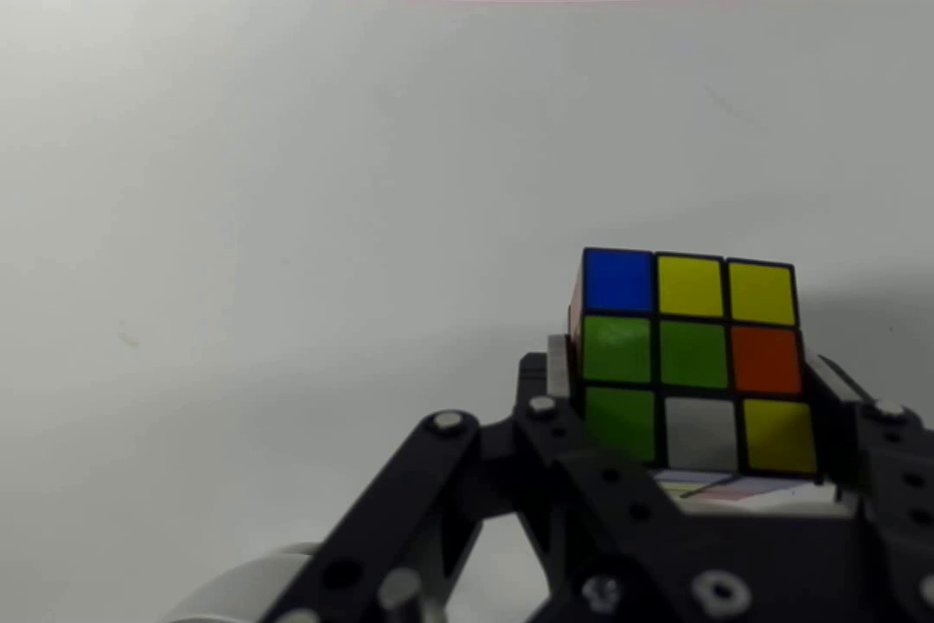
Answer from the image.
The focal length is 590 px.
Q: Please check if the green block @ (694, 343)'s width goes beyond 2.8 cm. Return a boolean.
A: false
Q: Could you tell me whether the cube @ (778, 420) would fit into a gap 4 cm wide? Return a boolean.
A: true
